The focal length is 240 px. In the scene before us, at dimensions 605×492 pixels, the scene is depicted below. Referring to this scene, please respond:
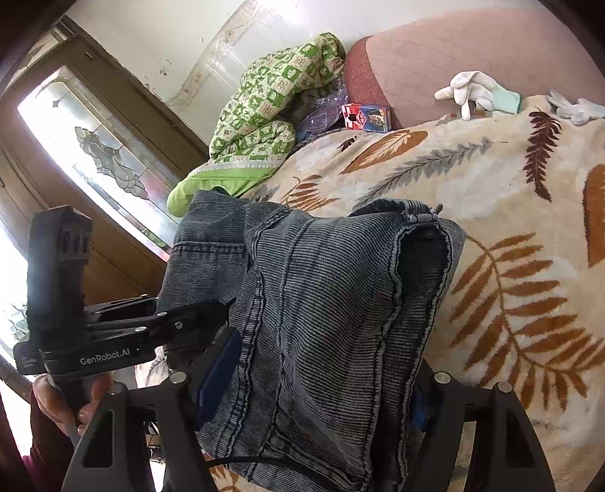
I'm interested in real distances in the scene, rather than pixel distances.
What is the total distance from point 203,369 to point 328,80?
0.66 metres

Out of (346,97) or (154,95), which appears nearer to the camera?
(346,97)

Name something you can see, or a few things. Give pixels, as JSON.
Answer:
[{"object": "glass door", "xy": [93, 157]}]

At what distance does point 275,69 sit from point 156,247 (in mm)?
879

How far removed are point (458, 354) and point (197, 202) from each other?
254mm

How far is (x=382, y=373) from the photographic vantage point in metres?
0.07

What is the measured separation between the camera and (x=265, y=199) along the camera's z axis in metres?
0.53

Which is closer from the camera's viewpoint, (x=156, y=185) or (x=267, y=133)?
(x=267, y=133)

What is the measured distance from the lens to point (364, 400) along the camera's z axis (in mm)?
69

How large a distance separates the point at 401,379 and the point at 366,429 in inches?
0.93

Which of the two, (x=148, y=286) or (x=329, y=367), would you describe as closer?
(x=329, y=367)

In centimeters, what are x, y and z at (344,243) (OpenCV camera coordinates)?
(1.8, -0.1, 9.8)

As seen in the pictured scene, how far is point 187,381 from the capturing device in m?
0.07

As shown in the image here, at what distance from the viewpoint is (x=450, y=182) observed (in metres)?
0.23

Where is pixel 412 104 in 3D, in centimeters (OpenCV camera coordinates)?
(21.4, -28.8, 37.0)

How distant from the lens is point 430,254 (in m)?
0.09

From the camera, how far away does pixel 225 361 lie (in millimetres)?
88

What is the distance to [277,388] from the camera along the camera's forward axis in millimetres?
109
